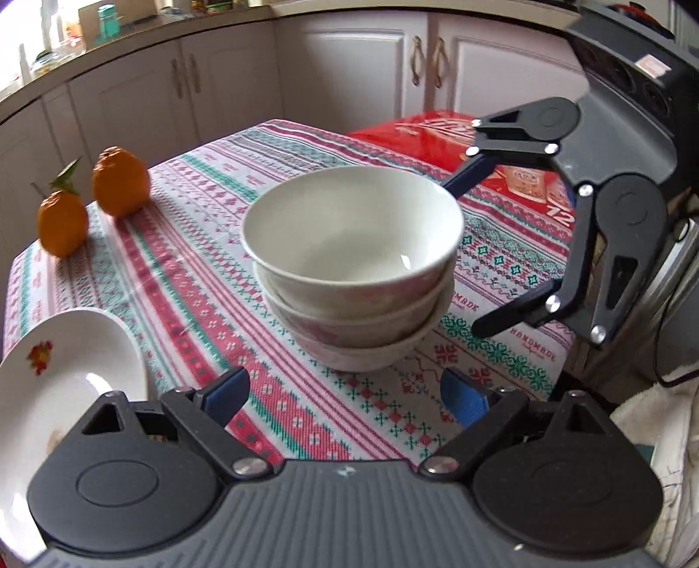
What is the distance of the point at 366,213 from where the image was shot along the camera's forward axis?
20.4 cm

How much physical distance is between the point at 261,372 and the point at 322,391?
4.2cm

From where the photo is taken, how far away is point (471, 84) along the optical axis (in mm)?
652

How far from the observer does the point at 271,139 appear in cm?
49.3

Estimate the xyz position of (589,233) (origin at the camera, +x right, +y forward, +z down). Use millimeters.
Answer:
(118, 124, -29)

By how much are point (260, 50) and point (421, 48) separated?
2.058ft

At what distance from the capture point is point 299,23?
2.701 feet

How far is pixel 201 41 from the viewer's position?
743 millimetres

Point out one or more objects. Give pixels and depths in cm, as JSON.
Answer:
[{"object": "red packet", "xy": [430, 143], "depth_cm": 48.8}, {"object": "patterned tablecloth", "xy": [197, 271], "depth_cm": 26.9}]

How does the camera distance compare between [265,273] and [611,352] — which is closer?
[265,273]

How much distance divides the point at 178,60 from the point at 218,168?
0.728m

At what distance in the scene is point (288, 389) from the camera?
194mm

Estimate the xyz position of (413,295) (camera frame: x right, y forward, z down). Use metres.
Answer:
(0.028, 0.133, 0.001)

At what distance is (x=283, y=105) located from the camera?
45.20 inches

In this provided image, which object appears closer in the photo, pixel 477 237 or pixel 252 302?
pixel 252 302

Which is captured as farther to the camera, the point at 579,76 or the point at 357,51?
the point at 357,51

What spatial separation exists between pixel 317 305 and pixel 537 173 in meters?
0.488

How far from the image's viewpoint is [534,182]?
41.6 cm
